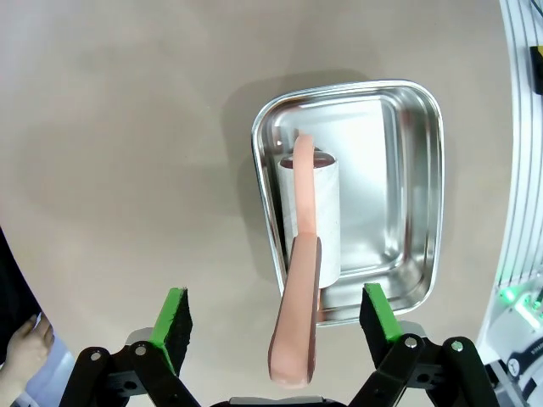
In this image, the depth of the roller at column 310, row 217 is roughly 19.8 cm.
In this image, the depth of the spot at column 462, row 251 is roughly 27.7 cm.
In this image, the depth of the spot at column 288, row 382 is roughly 11.2 cm.
In this image, the depth of the spot at column 135, row 27 is roughly 20.7 cm.
